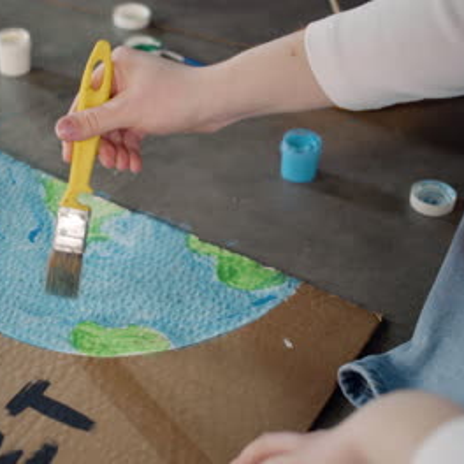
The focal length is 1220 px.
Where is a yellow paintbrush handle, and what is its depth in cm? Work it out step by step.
Position in the image: (88, 145)
Opposite edges: (74, 206), (104, 41)
Apparent size = sqrt((104 - 74)**2 + (206 - 41)**2) = 168 px
Physical size ~ 10.7 cm
Distance = focal length * physical size / apparent size = 1220 * 10.7 / 168 = 77.7 cm
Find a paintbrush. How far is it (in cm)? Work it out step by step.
Position in the image: (78, 187)
Opposite edges: (60, 296), (102, 41)
Apparent size = sqrt((102 - 60)**2 + (296 - 41)**2) = 258 px
Physical size ~ 16.7 cm
Distance = focal length * physical size / apparent size = 1220 * 16.7 / 258 = 79.0 cm
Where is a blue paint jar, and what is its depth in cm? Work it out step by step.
Position in the image: (299, 155)
Opposite edges: (297, 181), (303, 129)
Apparent size = sqrt((303 - 297)**2 + (181 - 129)**2) = 52 px
Physical size ~ 4.2 cm
Distance = focal length * physical size / apparent size = 1220 * 4.2 / 52 = 98.5 cm
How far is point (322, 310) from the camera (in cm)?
84.2
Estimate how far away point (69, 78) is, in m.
1.09
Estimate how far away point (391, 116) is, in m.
1.04
